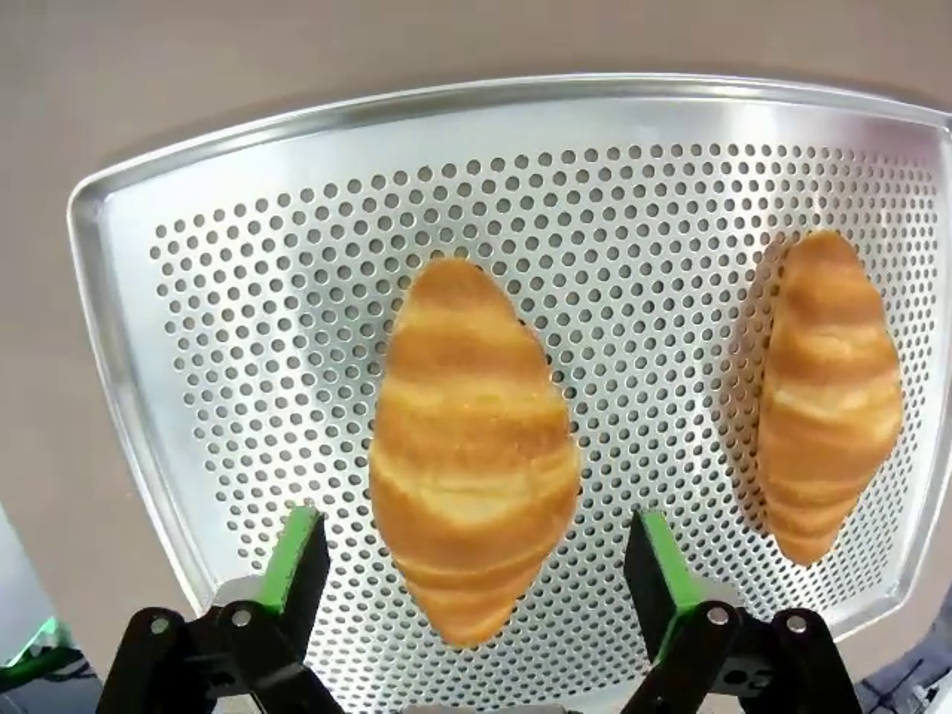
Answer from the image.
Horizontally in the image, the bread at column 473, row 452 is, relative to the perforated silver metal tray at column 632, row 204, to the left.
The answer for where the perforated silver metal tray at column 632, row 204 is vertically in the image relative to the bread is up.
